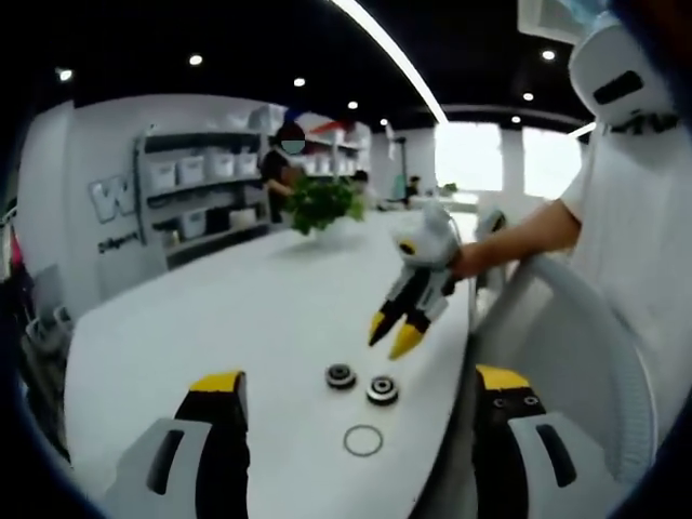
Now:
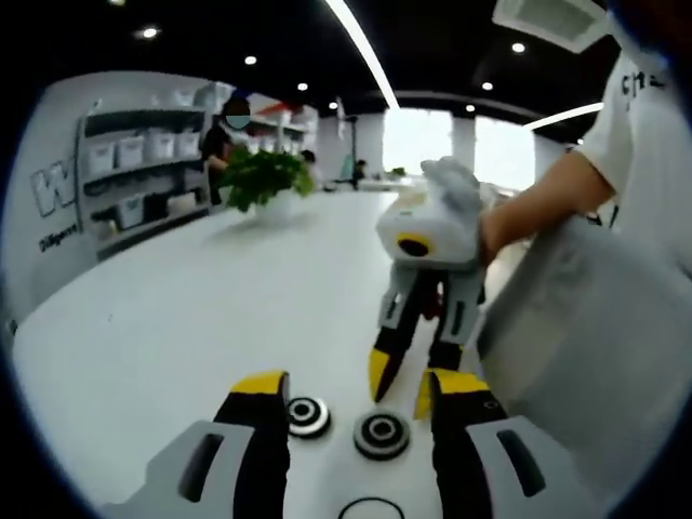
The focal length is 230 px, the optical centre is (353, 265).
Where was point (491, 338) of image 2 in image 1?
[479, 344]
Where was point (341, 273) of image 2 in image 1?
[381, 290]
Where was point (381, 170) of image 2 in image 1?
[434, 186]
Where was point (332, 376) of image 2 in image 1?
[362, 357]
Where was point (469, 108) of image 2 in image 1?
[515, 119]
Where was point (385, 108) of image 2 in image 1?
[434, 123]
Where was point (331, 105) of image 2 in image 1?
[382, 122]
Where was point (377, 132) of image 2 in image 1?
[429, 147]
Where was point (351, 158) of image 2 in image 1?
[403, 178]
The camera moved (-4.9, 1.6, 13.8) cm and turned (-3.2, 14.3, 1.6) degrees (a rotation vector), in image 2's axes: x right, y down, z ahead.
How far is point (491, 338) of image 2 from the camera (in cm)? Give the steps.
In image 1: (479, 344)
Lens distortion: too large to triangulate
Depth ≈ 24.8 cm
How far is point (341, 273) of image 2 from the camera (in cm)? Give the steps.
In image 1: (381, 290)
Lens distortion: small
Without the rotation = (381, 290) rotated by (3.2, -14.3, -1.6) degrees = (324, 277)
Parallax in x = 324 - 341 = -17 px
Pixels from centre = 324 - 353 = -29 px
Depth = (focal length * move right - pixels from centre * move ahead) / parallax = (230 * (-4.9) - (-29) * 13.8) / (-17) = (-1127 - (-400.2)) / (-17) = -726.8 / (-17) = 42.8 cm
